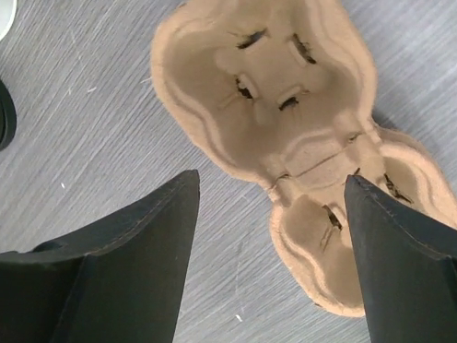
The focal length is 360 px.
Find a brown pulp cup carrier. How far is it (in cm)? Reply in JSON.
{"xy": [263, 71], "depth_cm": 22.4}
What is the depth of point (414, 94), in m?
0.235
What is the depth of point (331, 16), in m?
0.170
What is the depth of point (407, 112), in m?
0.239
